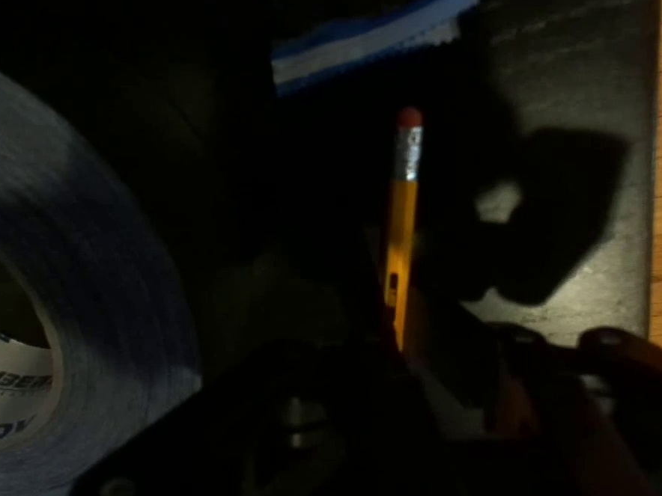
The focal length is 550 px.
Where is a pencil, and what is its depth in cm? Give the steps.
Position in the image: (401, 214)
Endpoints: (392, 315), (411, 107)
Span in pixels = √((411 − 392)² + (315 − 107)²) = 209 px
Physical span ≈ 5.7 cm
Distance from the camera = focal length × physical span ÷ span in pixels = 550 × 5.7 ÷ 209 = 15.0 cm
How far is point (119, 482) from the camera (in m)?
0.085
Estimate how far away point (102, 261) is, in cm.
12.6
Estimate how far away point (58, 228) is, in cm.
12.4
